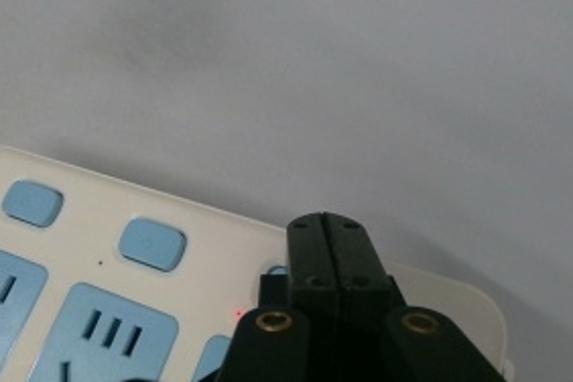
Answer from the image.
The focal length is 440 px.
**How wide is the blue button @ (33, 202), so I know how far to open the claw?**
1.1 cm

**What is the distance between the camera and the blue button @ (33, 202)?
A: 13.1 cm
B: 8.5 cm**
A

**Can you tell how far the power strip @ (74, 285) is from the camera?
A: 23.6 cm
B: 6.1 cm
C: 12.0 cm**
C

